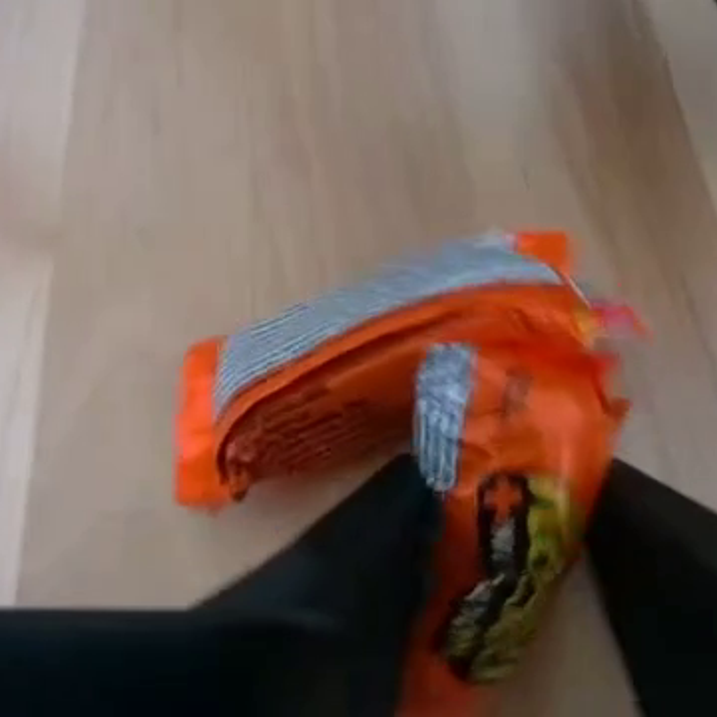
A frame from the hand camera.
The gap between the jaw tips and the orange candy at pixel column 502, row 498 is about 30 millimetres.
